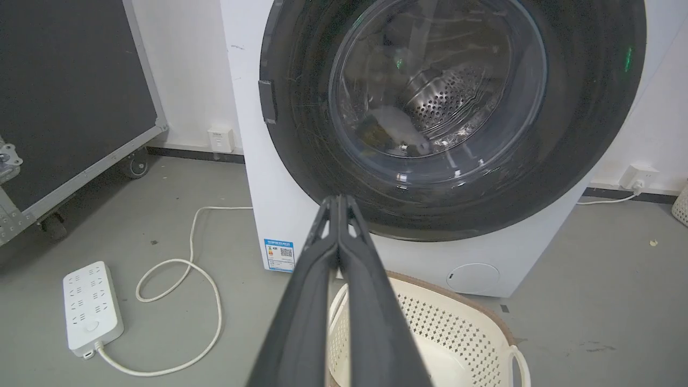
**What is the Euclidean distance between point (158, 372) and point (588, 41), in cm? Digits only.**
87.8

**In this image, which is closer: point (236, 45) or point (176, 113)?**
point (236, 45)

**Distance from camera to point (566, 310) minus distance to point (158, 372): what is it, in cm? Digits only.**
13.6

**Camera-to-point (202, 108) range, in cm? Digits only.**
105.2

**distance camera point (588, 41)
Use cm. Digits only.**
29.6

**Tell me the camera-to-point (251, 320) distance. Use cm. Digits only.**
59.7

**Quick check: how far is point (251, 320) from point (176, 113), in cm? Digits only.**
91.9

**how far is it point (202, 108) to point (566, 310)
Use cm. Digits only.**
135.7

